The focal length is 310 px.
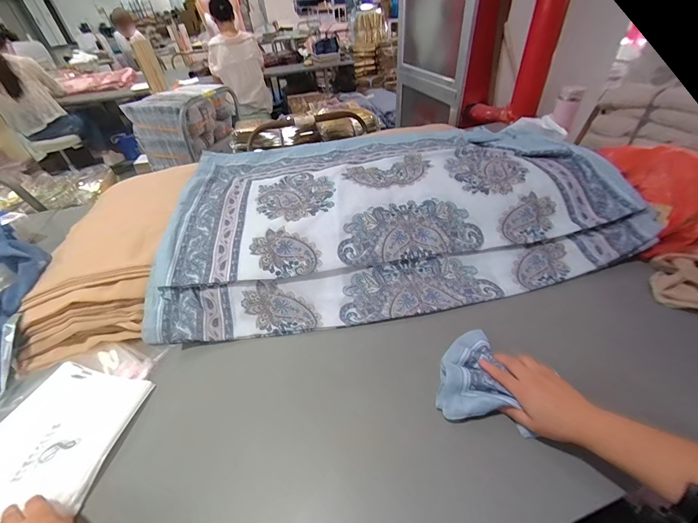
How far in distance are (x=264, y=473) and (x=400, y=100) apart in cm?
216.3

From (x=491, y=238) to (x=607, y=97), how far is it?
1.995 metres

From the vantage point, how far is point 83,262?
2.185 ft

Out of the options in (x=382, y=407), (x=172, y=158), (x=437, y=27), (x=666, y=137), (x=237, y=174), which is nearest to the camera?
(x=382, y=407)

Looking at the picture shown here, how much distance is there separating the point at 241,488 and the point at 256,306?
296mm

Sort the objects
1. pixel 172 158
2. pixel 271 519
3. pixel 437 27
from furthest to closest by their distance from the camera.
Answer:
1. pixel 172 158
2. pixel 437 27
3. pixel 271 519

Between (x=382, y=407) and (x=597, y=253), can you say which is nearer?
(x=382, y=407)

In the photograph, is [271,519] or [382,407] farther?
[382,407]

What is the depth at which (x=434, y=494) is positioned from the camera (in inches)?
18.19

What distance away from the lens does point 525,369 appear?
45.0 cm

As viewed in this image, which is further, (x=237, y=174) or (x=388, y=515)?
(x=237, y=174)

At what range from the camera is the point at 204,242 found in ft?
2.181

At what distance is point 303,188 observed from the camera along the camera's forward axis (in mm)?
792

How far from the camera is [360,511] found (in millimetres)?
449

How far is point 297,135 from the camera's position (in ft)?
4.198

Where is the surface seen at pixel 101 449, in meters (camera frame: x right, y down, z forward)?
(-0.362, 0.276, 0.448)

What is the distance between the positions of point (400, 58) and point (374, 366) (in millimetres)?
2040

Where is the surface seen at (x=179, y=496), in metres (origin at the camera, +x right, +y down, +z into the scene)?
(-0.229, 0.317, 0.412)

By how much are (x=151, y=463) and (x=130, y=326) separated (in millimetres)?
266

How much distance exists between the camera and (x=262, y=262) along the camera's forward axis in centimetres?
63.3

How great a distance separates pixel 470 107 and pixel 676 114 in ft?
2.446

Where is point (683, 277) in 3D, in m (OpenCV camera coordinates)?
(0.672, 0.032, 0.614)

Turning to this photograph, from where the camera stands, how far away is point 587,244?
68.3 centimetres
